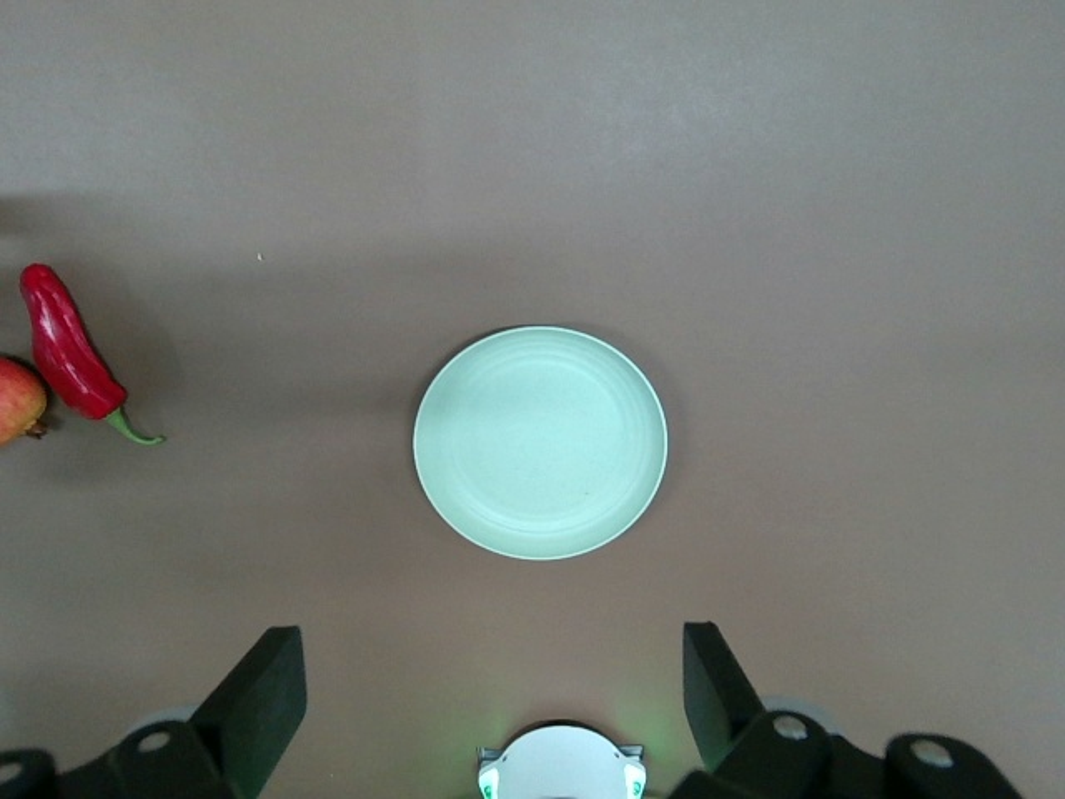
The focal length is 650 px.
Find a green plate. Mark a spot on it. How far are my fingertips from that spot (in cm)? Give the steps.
Where the fingertips would meet: pixel (494, 636), depth ~ 16.4 cm
Green plate: pixel (541, 440), depth ~ 59.0 cm
Ahead = object depth - fingertip depth = 59.0 - 16.4 = 42.6 cm
Right of the fingertips ~ 1.5 cm
Down from the fingertips ~ -2.5 cm
Total distance = sqrt(ahead**2 + right**2 + down**2) = sqrt(42.6**2 + 1.5**2 + (-2.5)**2) = 42.7 cm
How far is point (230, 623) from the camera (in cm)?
67.5
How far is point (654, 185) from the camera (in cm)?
52.0
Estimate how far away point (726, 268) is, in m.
0.541
